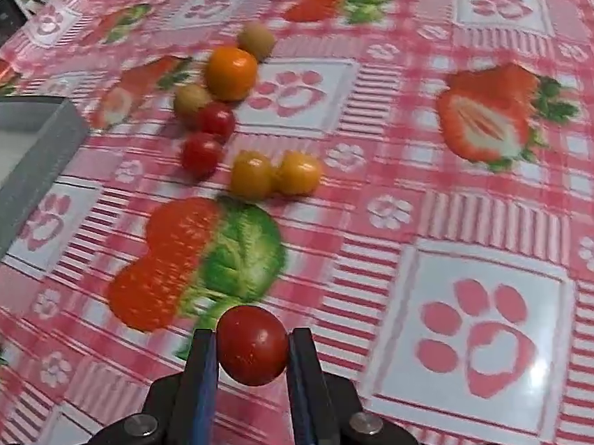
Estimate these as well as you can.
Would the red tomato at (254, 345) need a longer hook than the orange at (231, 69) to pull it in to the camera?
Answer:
no
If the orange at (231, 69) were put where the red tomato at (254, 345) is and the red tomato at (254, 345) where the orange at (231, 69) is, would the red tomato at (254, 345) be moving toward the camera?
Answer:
no
